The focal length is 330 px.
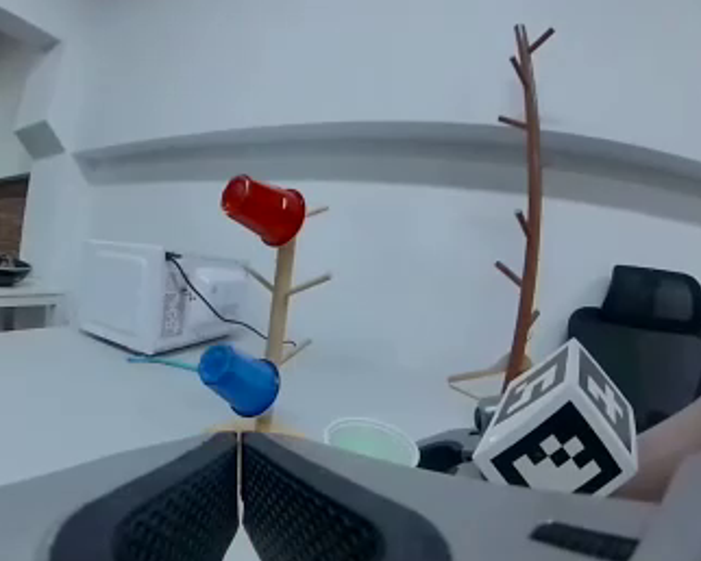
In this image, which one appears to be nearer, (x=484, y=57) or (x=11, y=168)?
(x=484, y=57)

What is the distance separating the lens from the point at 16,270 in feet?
2.952

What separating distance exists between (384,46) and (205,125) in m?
0.712

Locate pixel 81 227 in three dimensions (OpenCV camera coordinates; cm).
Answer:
(-143.6, -29.9, 136.8)

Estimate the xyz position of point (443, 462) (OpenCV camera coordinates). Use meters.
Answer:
(0.083, 0.148, 0.265)

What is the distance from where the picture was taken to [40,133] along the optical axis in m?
1.124

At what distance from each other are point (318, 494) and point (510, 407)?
6.66 inches

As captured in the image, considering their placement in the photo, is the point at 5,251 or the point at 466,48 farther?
the point at 5,251

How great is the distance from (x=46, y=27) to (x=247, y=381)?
2.144 m

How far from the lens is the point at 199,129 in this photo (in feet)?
3.640

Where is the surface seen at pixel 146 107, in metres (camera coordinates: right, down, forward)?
(-0.861, -0.802, 1.165)

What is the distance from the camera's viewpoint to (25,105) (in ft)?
3.612

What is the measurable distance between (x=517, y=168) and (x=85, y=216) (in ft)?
6.561

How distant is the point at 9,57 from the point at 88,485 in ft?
12.778

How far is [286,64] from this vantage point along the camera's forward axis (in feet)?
3.469

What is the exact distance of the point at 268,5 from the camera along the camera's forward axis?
107.2 centimetres

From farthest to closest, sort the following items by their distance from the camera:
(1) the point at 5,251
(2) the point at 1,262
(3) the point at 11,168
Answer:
1. (1) the point at 5,251
2. (3) the point at 11,168
3. (2) the point at 1,262

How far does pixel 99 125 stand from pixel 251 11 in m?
0.943

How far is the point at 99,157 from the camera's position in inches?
52.29

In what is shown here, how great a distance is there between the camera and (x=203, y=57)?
1120mm

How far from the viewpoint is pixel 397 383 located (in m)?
0.830

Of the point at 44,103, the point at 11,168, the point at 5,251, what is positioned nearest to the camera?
the point at 44,103
